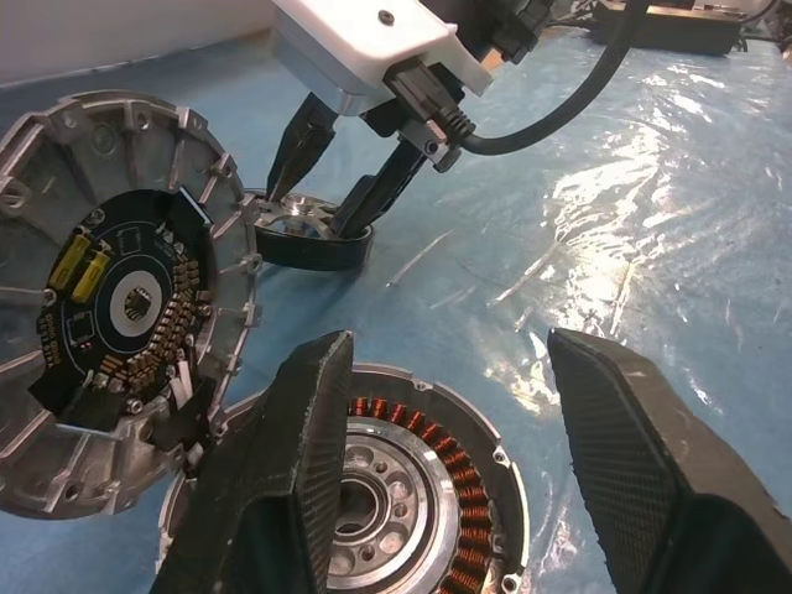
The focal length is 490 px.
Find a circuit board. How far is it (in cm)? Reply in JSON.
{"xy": [128, 284], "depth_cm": 11.1}
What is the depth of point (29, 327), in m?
0.09
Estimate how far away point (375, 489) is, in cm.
13.5
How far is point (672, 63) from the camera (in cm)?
65.3
